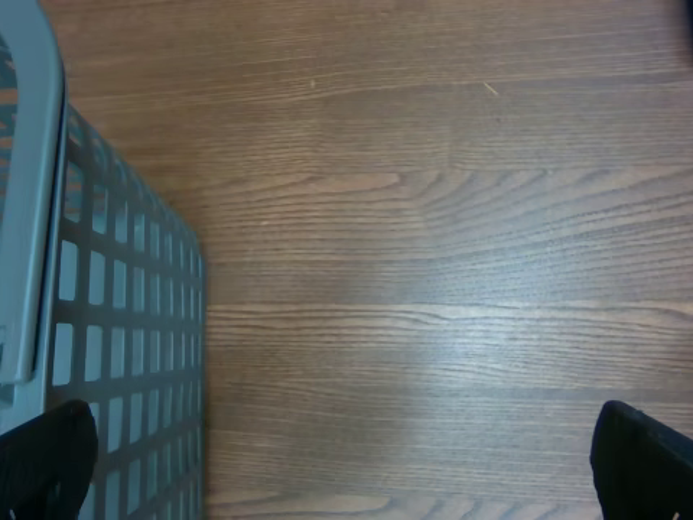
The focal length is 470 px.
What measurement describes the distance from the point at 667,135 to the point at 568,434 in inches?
11.06

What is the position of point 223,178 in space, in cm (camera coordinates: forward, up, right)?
(46.3, 8.1, -12.3)

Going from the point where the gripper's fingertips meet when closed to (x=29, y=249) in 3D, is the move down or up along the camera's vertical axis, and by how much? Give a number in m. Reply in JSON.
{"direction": "up", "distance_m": 0.038}

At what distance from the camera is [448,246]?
0.428m

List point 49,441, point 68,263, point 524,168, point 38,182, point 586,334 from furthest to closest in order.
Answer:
point 524,168
point 586,334
point 68,263
point 38,182
point 49,441

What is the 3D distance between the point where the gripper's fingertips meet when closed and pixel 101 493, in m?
0.186

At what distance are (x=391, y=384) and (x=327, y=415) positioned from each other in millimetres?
63

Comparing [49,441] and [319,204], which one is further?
[319,204]

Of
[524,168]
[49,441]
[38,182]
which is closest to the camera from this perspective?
[49,441]

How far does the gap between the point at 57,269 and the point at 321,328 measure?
0.902 ft

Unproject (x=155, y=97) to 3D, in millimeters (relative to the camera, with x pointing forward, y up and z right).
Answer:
(488, 171, -201)

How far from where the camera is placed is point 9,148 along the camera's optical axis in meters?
0.320

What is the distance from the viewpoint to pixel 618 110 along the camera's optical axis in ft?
1.426

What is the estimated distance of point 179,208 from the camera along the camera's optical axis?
1.517 feet

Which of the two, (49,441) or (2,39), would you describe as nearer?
(49,441)

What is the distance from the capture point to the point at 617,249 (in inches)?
16.23

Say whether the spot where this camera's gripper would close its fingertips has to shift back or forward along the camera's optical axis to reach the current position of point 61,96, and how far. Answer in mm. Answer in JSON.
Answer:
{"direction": "forward", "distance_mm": 74}

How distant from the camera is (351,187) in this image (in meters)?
0.447

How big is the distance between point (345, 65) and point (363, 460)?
1.228ft

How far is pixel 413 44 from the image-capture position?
0.468 m

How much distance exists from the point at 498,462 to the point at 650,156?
302mm

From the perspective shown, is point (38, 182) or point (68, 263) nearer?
point (38, 182)

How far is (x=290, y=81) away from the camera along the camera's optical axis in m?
0.474

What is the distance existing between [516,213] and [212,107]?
316 mm

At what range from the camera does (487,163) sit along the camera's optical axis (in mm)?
438

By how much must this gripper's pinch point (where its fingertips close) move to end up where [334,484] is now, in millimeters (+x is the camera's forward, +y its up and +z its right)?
(307, -160, -8)

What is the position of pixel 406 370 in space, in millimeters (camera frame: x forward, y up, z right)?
(413, -97, 52)
